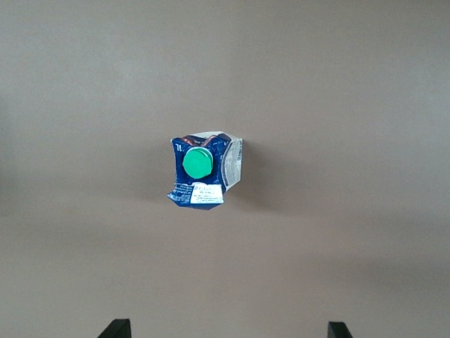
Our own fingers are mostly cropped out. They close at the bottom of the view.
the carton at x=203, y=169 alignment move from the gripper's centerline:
Left by 4.2 centimeters, up by 7.8 centimeters.
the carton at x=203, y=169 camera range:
35.8 centimeters.
